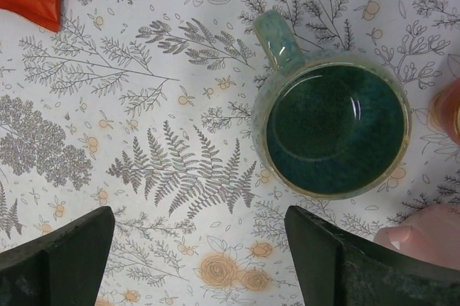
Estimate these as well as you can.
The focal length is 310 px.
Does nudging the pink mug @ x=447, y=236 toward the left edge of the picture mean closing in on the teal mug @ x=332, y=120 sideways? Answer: Yes
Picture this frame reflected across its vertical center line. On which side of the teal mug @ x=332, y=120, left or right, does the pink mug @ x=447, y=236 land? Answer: Left
